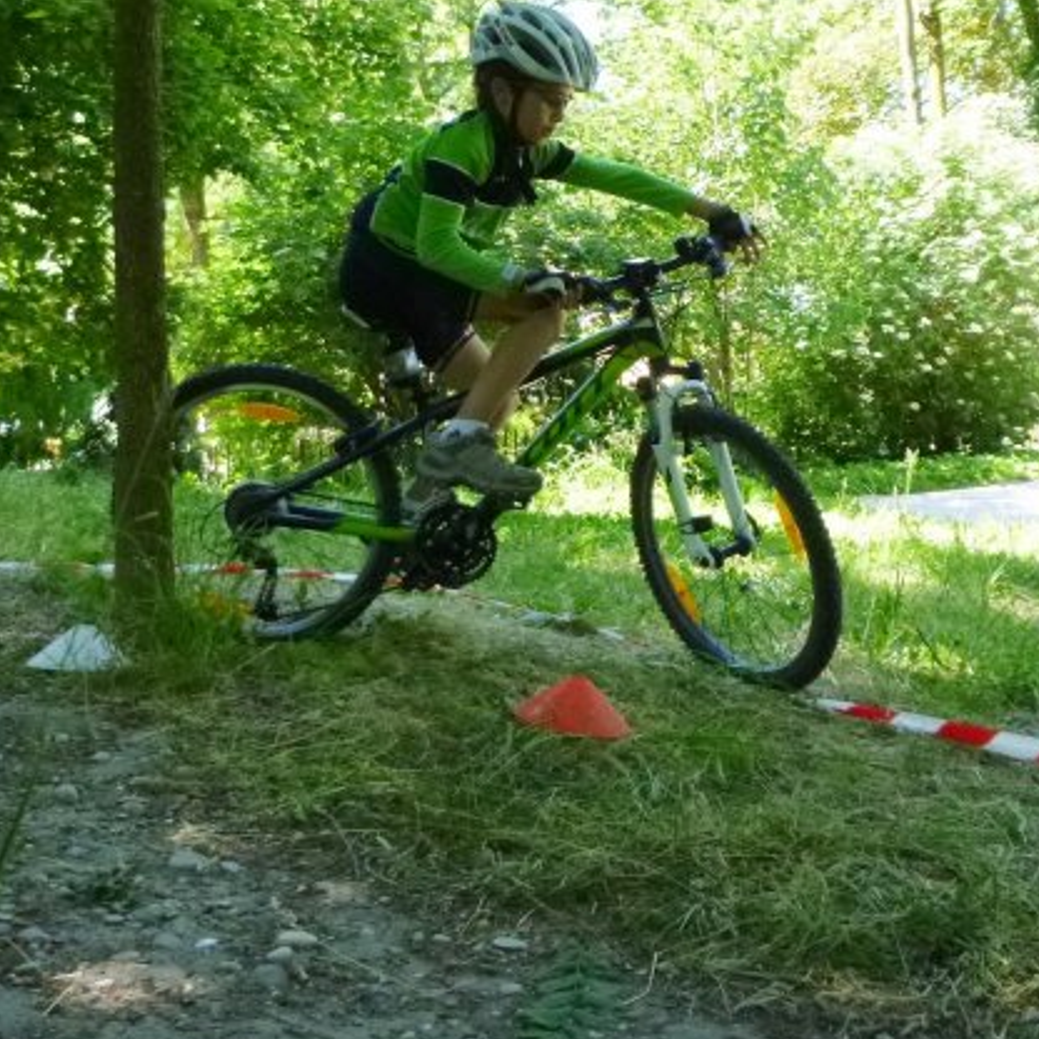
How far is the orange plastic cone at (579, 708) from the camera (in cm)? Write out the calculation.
Opposite edges: (513, 712), (629, 726)
True size ≈ 28.4 cm
Size in pixels = √((629 − 513)² + (726 − 712)²) = 117 px
Focal length ≈ 1500 px
Depth = focal length × true size ÷ size in pixels = 1500 × 28.4 ÷ 117 = 364.1 cm
